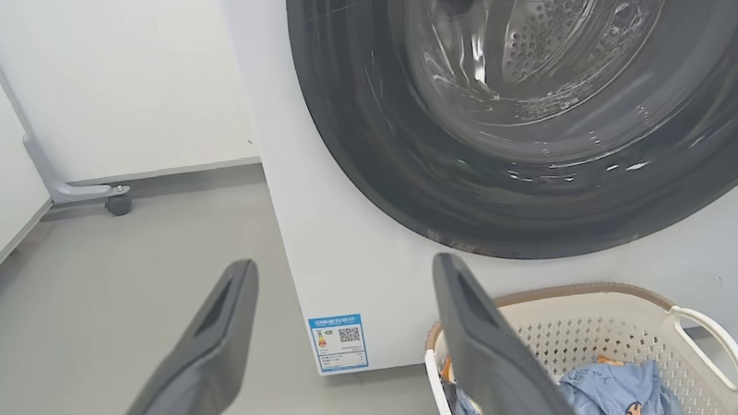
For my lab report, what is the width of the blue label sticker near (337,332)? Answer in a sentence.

In reality, the blue label sticker near (337,332) is 0.065 metres wide.

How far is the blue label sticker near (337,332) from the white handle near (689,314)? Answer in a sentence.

The blue label sticker near (337,332) and the white handle near (689,314) sit about 0.385 metres from each other.

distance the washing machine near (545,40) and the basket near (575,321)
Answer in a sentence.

The segment joining the washing machine near (545,40) and the basket near (575,321) has a length of 0.331 metres.

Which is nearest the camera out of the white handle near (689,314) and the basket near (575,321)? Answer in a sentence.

Looking at the white handle near (689,314) and the basket near (575,321), what sits nearer the lens is the white handle.

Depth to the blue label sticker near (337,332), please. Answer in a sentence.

From where the picture was taken, the blue label sticker near (337,332) is about 0.572 metres away.

